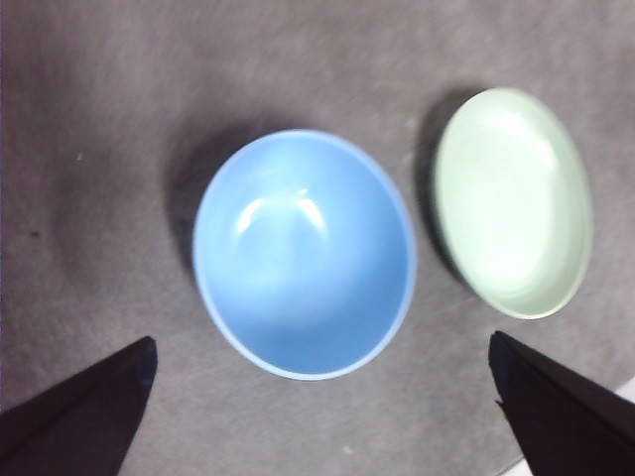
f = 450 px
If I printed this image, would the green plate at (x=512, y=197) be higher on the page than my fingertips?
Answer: Yes
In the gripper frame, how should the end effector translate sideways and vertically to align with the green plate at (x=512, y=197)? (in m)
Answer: Right by 0.17 meters, then down by 0.04 meters
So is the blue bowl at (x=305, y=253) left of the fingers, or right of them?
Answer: Left
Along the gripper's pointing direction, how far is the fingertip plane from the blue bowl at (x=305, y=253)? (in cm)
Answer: 17 centimeters
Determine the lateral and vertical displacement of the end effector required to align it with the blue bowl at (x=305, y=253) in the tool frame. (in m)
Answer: Left by 0.01 meters, then down by 0.04 meters
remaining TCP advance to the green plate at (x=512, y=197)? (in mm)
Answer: 294 millimeters
